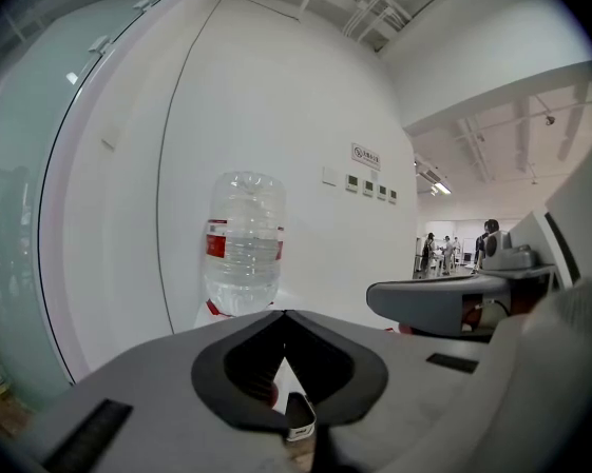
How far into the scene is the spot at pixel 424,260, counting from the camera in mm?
I'd estimate 4942 millimetres.

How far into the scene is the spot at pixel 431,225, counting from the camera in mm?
I'd estimate 5158 millimetres.

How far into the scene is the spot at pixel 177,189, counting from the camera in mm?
I'd estimate 507 millimetres.

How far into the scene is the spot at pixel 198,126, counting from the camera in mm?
I'd estimate 516 millimetres.

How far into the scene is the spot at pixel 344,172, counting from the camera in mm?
I'd estimate 856 millimetres.

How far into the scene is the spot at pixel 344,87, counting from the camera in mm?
I'd estimate 854 millimetres.

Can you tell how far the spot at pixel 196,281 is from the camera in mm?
556 millimetres from the camera.

